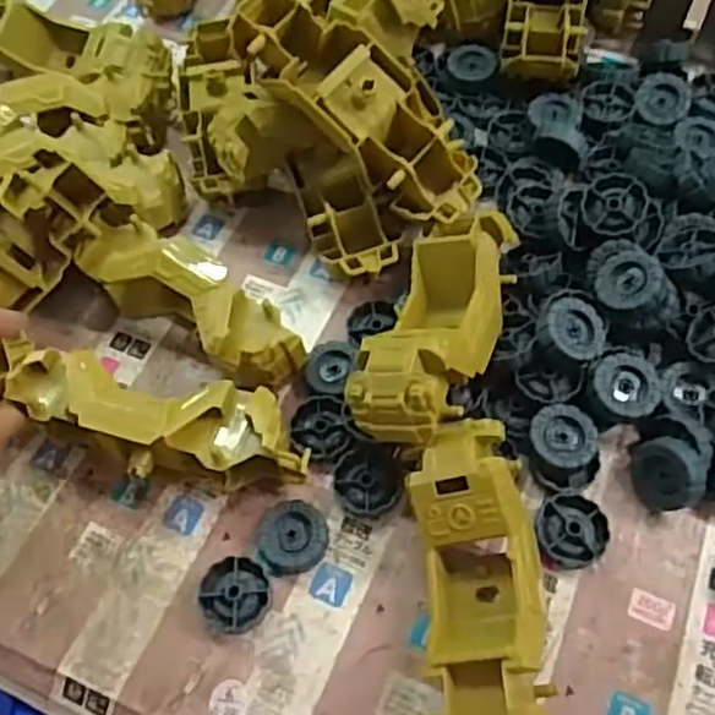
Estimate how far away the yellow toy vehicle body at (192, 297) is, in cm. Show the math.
Edge pixels: (86, 240), (302, 366)
Actual size ≈ 15.6 cm
Size in pixels = √((302 − 86)² + (366 − 240)²) = 250 px
Focal length ≈ 750 px
Depth = focal length × actual size / size in pixels = 750 × 15.6 / 250 = 46.8 cm
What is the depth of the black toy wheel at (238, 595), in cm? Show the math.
Edge pixels: (233, 556), (233, 634)
Actual size ≈ 4.2 cm
Size in pixels = 634 − 556 = 78 px
Depth = focal length × actual size / size in pixels = 750 × 4.2 / 78 = 40.4 cm
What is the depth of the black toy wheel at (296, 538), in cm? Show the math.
Edge pixels: (292, 499), (291, 575)
Actual size ≈ 4.2 cm
Size in pixels = √((292 − 291)² + (575 − 499)²) = 76 px
Depth = focal length × actual size / size in pixels = 750 × 4.2 / 76 = 41.4 cm
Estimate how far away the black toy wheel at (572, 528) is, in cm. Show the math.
Edge pixels: (535, 532), (610, 532)
Actual size ≈ 4.1 cm
Size in pixels = 610 − 535 = 75 px
Depth = focal length × actual size / size in pixels = 750 × 4.1 / 75 = 41.0 cm
